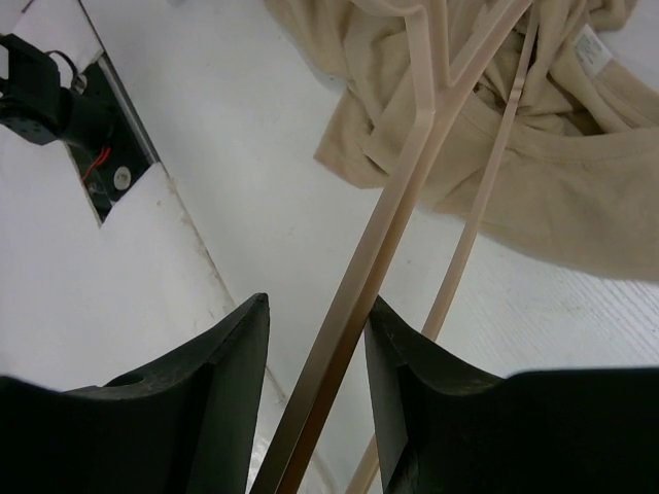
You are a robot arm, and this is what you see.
Looking at this picture, how long is the small white neck label at (x=593, y=56)? Roughly is fine. Spell it out.
Answer: Thirty-one millimetres.
depth from camera for the small white neck label at (x=593, y=56)
Roughly is fine. Spell it out.
Answer: Two hundred ninety-five millimetres.
